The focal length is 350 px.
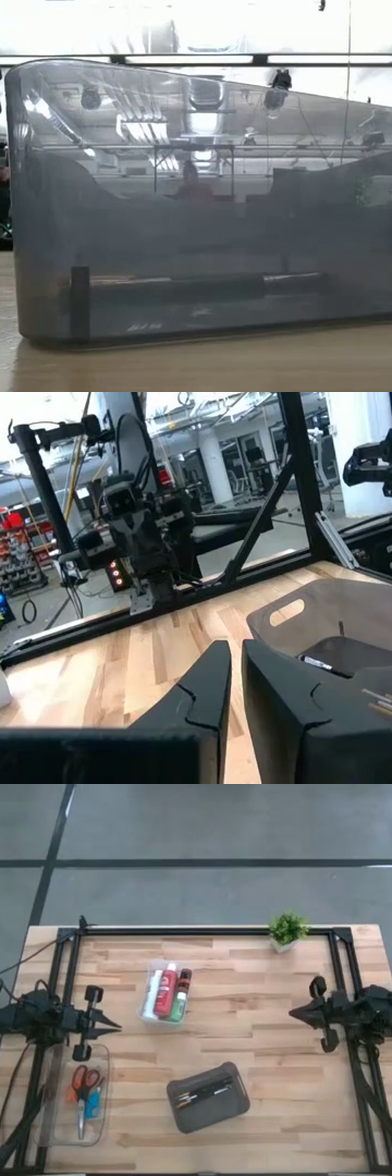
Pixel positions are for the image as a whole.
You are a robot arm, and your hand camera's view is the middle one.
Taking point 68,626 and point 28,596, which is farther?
point 28,596

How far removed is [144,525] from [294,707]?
524 millimetres

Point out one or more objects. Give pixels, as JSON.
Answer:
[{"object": "thin slit", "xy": [234, 659]}]

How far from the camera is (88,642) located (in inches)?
29.79

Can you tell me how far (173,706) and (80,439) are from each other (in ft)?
4.212

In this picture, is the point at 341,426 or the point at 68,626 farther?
the point at 341,426

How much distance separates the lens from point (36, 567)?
4.677 metres

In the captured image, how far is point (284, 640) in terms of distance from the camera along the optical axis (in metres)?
0.432

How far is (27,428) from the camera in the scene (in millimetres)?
1069

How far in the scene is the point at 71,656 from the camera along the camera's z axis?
2.333 feet

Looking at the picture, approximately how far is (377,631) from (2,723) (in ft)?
1.778

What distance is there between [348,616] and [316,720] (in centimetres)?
42.0

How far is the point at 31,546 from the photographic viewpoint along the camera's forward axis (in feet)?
15.097

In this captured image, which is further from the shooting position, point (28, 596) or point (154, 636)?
point (28, 596)

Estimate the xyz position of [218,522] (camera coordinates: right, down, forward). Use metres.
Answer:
(0.083, -0.244, 1.314)

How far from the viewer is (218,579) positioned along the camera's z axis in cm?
79.5

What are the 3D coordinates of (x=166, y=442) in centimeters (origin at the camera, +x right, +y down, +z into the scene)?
(-36.0, -174.6, 425.4)

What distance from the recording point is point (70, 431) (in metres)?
1.132
